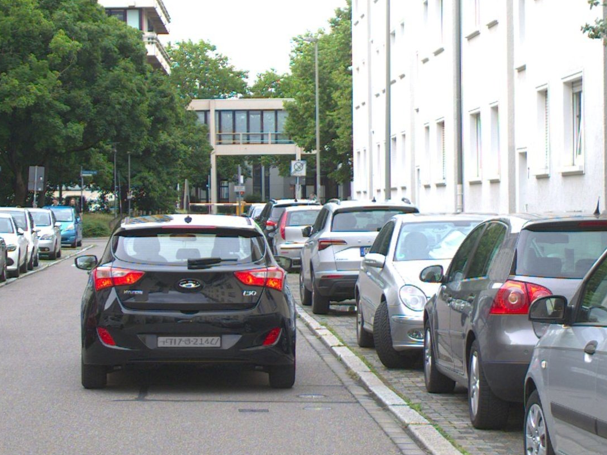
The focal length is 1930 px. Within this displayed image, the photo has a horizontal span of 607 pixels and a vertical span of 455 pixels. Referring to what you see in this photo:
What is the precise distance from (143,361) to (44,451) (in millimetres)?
3225

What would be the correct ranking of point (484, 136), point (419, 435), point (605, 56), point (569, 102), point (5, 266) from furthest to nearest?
point (484, 136) > point (5, 266) > point (569, 102) > point (605, 56) > point (419, 435)

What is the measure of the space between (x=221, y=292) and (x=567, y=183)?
18095 mm

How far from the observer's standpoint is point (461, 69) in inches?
1745

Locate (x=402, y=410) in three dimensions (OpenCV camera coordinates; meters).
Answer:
(0.75, 1.38, 14.67)

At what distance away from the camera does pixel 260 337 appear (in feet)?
49.5

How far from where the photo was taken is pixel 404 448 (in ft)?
40.3

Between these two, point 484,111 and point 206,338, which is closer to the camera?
point 206,338

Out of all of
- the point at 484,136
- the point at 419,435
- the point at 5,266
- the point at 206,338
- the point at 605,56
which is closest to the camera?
the point at 419,435

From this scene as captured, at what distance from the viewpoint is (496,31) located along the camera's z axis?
40.3 m

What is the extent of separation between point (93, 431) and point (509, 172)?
87.5ft

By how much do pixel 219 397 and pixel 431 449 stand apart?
332cm

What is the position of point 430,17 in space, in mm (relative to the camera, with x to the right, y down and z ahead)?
(3409, -5592, 51737)

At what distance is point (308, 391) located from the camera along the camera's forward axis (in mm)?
15736

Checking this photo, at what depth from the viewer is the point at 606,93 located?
96.0 feet

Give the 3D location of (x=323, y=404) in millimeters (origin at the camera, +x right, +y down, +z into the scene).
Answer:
(152, 1373, 15084)

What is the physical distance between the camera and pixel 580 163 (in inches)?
1235

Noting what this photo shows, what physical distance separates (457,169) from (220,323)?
1240 inches

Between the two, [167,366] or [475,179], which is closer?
[167,366]

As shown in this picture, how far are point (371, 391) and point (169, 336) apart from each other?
2.05 m

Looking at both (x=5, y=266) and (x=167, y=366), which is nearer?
(x=167, y=366)

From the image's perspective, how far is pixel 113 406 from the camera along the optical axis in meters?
14.5

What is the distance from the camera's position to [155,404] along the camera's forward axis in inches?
583
